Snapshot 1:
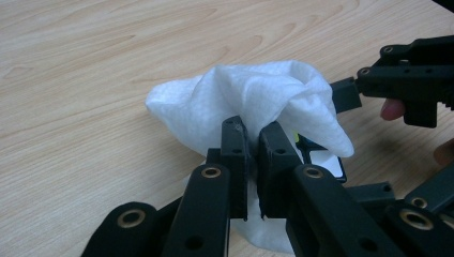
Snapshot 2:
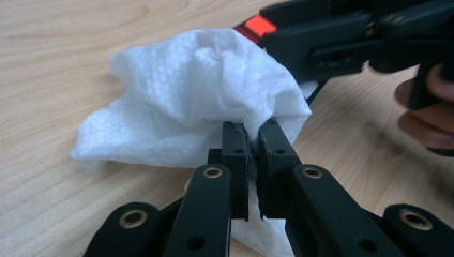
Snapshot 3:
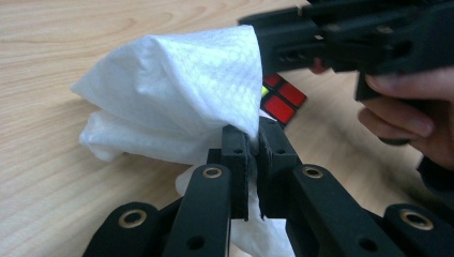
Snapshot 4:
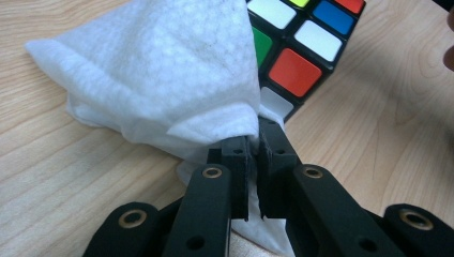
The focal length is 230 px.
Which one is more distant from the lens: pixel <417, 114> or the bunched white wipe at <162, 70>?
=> Pixel <417, 114>.
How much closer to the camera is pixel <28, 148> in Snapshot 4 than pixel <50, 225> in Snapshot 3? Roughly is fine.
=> 2 cm.
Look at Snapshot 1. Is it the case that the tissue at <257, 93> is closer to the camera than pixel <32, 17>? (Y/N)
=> Y.
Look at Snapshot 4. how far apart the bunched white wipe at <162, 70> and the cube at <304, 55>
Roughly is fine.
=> 5 cm.
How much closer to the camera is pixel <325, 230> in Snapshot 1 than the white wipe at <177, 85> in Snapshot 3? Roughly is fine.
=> 2 cm.
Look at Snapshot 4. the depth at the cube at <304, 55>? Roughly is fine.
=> 8 cm.
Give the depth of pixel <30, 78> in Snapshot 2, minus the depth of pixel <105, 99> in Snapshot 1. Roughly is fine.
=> -5 cm.
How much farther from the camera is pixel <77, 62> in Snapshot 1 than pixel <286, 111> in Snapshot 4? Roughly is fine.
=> 11 cm.
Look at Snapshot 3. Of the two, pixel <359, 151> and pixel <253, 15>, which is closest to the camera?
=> Pixel <253, 15>.
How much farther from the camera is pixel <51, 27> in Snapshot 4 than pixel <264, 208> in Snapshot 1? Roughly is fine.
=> 4 cm.
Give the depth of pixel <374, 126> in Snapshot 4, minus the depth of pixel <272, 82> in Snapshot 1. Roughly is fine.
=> 5 cm.
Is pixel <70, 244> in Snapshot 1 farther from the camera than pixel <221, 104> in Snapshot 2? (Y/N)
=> Y.
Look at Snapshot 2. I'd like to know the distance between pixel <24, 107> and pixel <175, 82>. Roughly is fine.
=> 10 cm.
